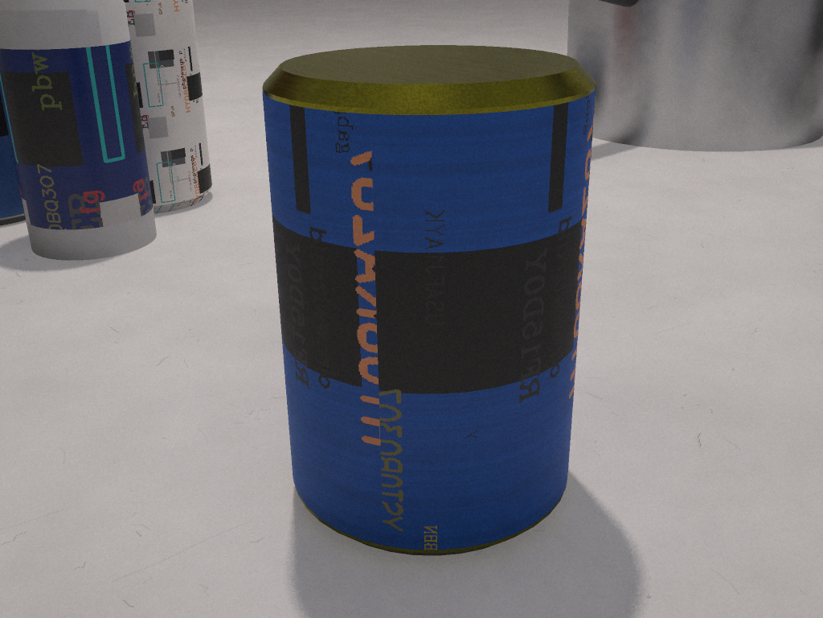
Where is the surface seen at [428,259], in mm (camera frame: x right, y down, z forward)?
(3, -10, 169)

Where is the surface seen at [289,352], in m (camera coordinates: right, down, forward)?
(-0.029, 0.010, 0.201)

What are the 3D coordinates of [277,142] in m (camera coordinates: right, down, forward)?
(-0.028, -0.035, 0.178)

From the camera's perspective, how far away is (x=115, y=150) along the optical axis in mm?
388

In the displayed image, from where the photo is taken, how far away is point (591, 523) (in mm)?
214

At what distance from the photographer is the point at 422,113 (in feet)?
0.518

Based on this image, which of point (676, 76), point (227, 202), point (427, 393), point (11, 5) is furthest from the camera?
point (676, 76)

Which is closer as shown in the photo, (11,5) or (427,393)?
(427,393)

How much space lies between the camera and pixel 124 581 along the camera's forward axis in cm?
19.6

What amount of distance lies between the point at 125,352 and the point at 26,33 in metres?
0.152

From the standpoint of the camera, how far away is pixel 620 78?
0.595 meters

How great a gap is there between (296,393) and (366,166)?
0.063 metres

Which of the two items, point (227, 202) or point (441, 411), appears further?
point (227, 202)

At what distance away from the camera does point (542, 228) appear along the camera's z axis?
0.574 ft

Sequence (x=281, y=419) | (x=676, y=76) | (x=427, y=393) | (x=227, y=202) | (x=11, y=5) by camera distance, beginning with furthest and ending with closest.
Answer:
(x=676, y=76), (x=227, y=202), (x=11, y=5), (x=281, y=419), (x=427, y=393)

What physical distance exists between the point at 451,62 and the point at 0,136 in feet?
1.076

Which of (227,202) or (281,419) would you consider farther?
(227,202)

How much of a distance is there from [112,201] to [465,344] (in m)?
0.269

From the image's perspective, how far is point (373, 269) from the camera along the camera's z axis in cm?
17.2

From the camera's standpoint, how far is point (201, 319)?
1.094 feet

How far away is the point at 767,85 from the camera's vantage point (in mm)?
567

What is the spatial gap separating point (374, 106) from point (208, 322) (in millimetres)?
191

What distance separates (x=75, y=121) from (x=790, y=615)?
33.3 centimetres
